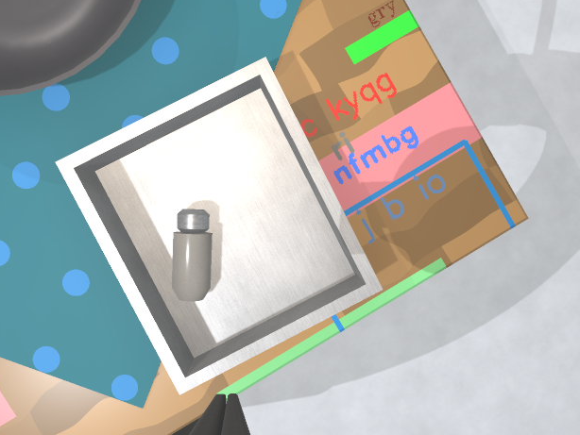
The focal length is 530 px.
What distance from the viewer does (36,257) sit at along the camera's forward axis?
33.0 cm

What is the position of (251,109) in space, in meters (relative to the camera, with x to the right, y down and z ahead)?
(-0.024, -0.066, 0.329)

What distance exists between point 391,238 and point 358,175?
0.04m

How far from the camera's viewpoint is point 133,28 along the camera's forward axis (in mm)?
327

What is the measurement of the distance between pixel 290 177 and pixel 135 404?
0.566 feet

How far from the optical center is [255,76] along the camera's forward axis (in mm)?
293

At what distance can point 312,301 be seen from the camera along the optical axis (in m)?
0.32

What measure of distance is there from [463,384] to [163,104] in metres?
0.92

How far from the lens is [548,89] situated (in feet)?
3.37

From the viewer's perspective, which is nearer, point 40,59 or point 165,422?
point 40,59

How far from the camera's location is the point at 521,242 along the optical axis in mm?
1036

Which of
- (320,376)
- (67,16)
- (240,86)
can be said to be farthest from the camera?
(320,376)

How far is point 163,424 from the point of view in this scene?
33.9cm

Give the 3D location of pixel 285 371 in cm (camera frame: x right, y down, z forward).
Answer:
(-0.8, 29.5, 102.5)

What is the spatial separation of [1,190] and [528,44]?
0.99m

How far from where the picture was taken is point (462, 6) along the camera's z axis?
101.4 cm

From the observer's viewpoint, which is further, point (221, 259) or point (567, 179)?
point (567, 179)
